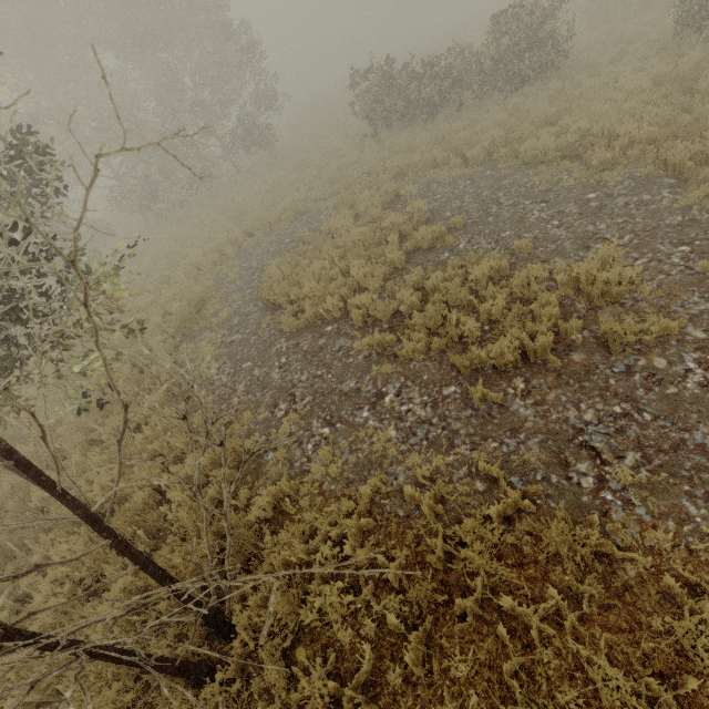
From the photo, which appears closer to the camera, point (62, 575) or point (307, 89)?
point (62, 575)

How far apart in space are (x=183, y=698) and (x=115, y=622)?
1.47 meters

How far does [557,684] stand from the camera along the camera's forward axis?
311cm

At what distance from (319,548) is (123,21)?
87.1ft

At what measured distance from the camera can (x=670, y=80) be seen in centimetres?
1125

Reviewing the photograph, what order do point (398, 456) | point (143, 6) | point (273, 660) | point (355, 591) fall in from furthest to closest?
point (143, 6), point (398, 456), point (355, 591), point (273, 660)

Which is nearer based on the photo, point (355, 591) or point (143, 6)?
point (355, 591)

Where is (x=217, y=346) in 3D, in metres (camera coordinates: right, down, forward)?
(-3.77, -0.23, 9.77)

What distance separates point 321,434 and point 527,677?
12.9 ft

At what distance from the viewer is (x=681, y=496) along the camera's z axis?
374 centimetres

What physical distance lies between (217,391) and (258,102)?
23045 millimetres

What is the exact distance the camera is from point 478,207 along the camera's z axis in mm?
10195

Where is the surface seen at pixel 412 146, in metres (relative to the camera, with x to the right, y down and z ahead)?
(2.56, -9.14, 15.59)

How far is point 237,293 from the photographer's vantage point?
11969 mm

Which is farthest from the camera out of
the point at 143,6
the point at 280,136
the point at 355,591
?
the point at 280,136

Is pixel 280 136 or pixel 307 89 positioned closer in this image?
pixel 280 136

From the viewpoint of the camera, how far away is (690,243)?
629 centimetres

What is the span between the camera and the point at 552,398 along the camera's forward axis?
16.7 feet

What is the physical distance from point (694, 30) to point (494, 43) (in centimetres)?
709

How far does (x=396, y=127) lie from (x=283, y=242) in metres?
9.71

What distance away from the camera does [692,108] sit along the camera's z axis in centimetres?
942

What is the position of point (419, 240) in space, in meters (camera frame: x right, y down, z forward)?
(1.74, -3.05, 9.52)

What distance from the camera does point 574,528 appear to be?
388cm
